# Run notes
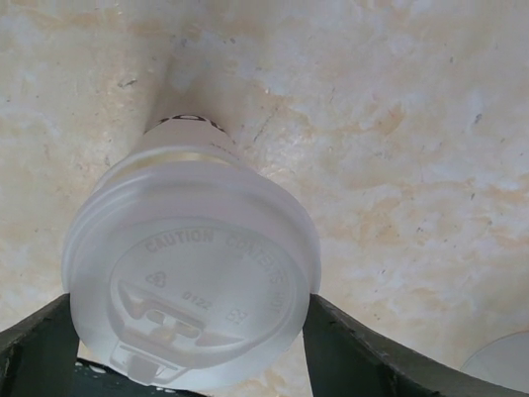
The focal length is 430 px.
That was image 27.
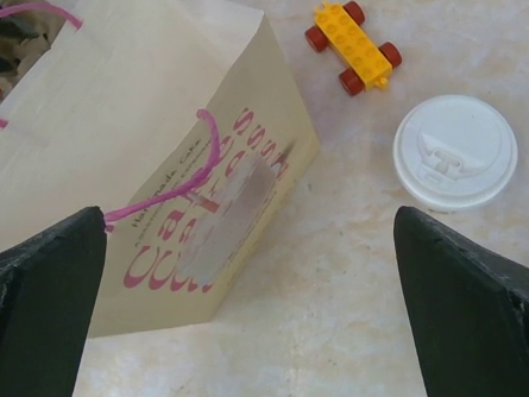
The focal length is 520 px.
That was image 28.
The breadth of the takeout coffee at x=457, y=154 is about 0.09m.
